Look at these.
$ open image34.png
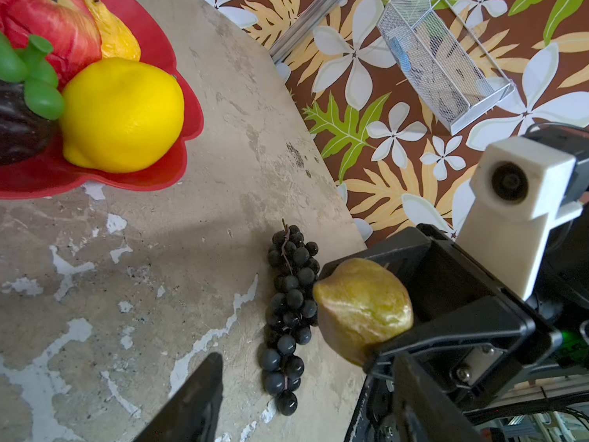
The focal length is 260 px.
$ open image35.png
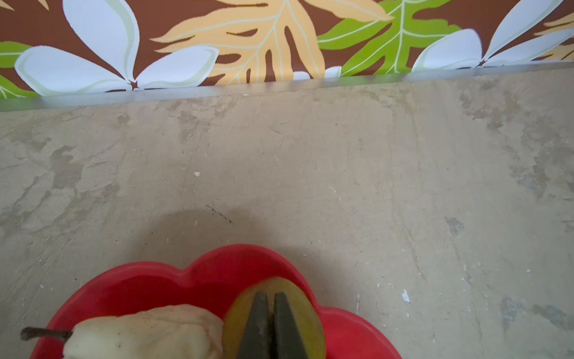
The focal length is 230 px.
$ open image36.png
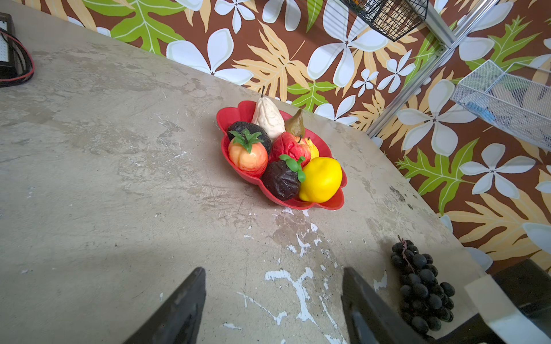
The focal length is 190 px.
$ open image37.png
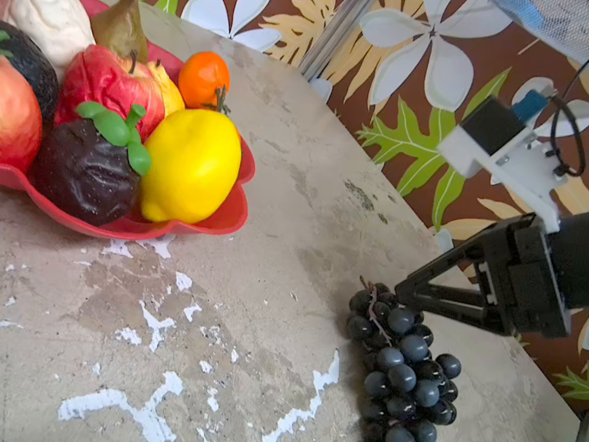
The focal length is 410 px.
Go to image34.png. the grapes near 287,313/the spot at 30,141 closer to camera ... the spot at 30,141
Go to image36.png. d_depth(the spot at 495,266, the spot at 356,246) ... 20.8 cm
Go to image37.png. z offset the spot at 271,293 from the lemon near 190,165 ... 8.6 cm
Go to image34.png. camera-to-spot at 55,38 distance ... 16.5 cm
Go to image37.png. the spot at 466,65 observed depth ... 77.9 cm
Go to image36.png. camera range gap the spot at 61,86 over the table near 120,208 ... 6.5 cm
